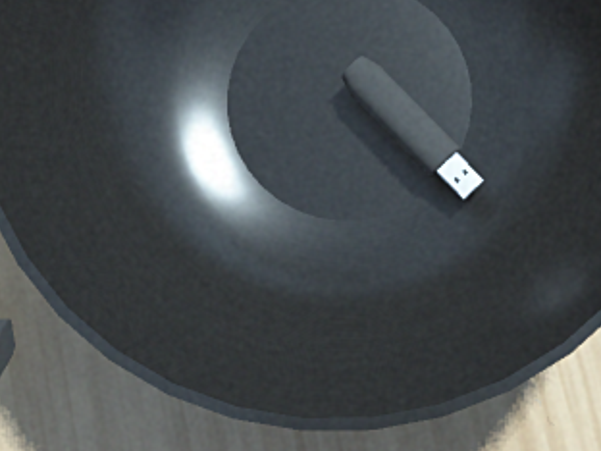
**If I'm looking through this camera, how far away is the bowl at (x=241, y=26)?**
311mm.

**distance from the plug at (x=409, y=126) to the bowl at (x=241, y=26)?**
67mm.

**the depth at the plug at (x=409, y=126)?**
288mm.

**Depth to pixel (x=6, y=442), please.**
309mm.

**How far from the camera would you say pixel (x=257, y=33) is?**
311mm.

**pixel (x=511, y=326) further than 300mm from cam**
No.

